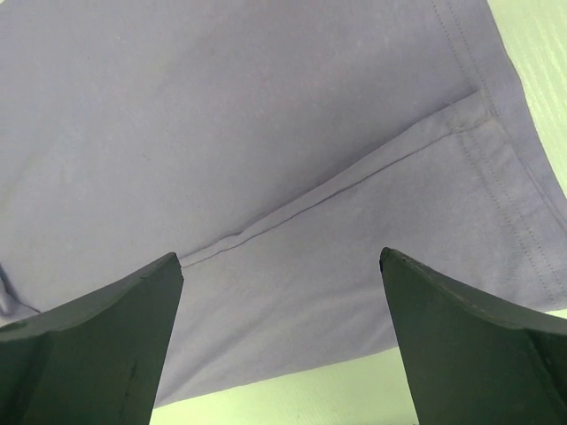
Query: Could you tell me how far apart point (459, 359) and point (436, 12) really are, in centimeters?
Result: 18.2 centimeters
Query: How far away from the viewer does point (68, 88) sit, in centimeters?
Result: 28.9 centimeters
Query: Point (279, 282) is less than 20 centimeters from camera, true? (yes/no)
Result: no
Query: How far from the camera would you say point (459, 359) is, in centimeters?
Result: 8.4 centimeters
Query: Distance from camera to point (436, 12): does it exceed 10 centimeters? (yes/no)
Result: yes
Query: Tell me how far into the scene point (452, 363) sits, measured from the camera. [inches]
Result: 3.5 inches
